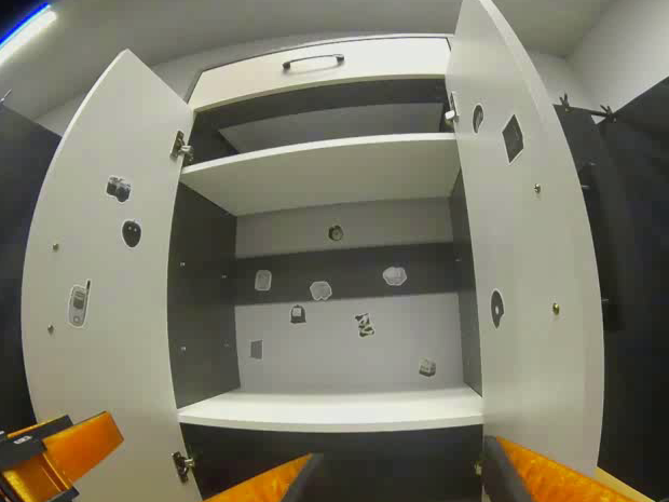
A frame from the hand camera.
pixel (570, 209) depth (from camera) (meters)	0.19
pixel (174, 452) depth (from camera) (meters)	0.41
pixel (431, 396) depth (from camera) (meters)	0.57
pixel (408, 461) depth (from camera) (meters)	0.61
